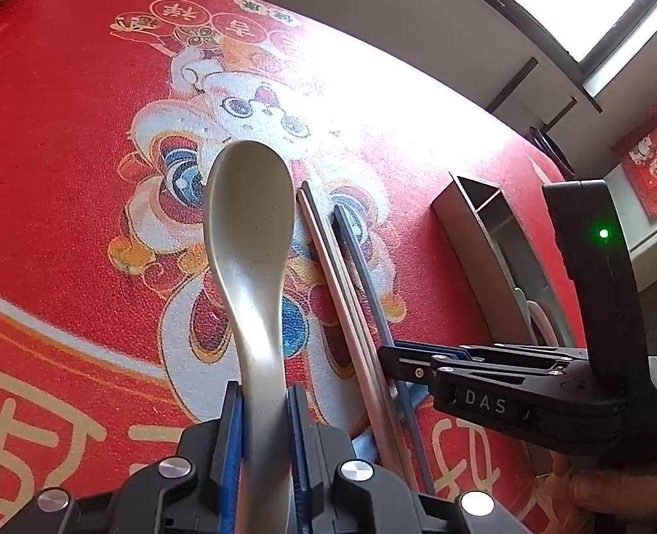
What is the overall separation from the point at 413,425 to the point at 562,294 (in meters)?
0.357

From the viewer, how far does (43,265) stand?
6.46 inches

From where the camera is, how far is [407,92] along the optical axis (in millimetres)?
523

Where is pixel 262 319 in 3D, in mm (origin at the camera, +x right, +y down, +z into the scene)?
(-21, 17, 125)

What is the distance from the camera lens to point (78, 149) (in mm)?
210

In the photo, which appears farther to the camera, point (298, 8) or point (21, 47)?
point (298, 8)

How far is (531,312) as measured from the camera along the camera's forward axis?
35.4 cm

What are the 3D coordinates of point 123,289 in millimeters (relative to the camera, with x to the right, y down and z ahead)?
(-103, 11, 182)

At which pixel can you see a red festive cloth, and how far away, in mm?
[7,133], 187 mm

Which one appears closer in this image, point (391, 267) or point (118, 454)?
point (118, 454)

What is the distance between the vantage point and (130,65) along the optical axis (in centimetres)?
27.7

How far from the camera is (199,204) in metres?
0.236

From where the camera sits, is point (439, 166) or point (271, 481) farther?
point (439, 166)

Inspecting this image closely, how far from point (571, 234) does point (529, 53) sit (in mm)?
1616

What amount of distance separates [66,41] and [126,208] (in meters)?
0.210

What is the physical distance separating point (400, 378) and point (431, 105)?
0.465 m

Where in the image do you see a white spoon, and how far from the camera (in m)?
(250, 248), 0.134 m

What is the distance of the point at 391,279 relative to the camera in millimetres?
289

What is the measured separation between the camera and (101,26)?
0.290 meters
